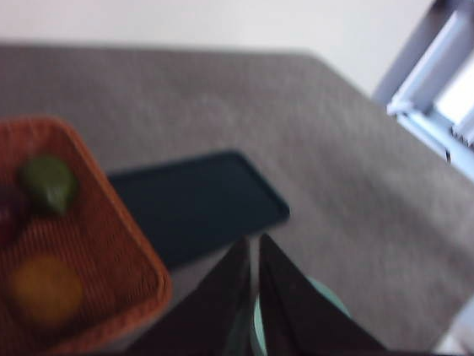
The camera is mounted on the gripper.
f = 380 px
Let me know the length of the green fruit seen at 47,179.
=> That's around 7.1 cm.
